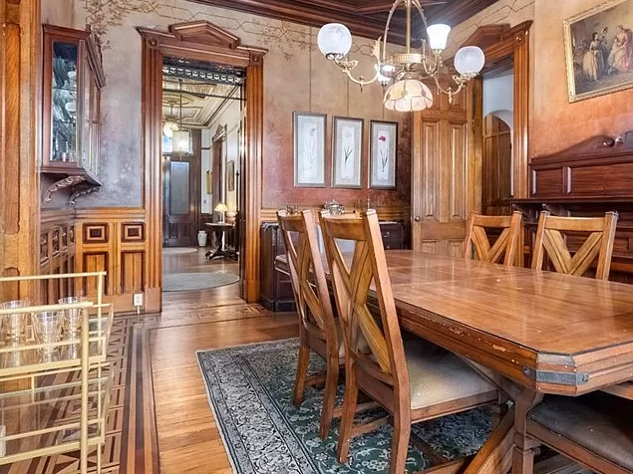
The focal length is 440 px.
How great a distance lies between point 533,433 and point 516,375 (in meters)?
0.47

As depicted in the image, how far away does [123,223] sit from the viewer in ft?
14.5

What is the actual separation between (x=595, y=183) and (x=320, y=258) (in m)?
2.55

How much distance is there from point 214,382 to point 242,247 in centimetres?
251

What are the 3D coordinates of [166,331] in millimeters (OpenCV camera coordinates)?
(-1213, 771, 3884)

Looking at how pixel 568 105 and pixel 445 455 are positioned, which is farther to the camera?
pixel 568 105

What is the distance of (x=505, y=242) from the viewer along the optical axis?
104 inches

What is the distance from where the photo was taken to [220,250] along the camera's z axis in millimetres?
9573

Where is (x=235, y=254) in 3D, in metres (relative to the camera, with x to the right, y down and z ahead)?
(-1.61, 0.33, 9.42)

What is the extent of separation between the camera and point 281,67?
4867 mm

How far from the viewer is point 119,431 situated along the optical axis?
7.23 feet

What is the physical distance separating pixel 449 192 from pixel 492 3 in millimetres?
2091

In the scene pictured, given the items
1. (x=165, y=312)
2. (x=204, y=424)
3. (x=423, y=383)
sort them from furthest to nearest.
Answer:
(x=165, y=312)
(x=204, y=424)
(x=423, y=383)

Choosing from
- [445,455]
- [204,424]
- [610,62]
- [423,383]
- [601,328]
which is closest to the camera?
[601,328]

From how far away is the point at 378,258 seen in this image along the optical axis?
1.33 meters

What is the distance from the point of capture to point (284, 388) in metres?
2.63

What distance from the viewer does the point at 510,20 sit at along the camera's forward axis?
162 inches

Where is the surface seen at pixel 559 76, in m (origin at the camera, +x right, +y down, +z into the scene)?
(2.13, -1.40, 3.51)

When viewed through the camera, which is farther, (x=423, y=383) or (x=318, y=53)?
(x=318, y=53)

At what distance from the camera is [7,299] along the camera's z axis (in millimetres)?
2237

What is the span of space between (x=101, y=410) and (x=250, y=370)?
1658mm

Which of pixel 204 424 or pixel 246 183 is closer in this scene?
pixel 204 424

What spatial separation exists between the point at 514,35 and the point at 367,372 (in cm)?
384
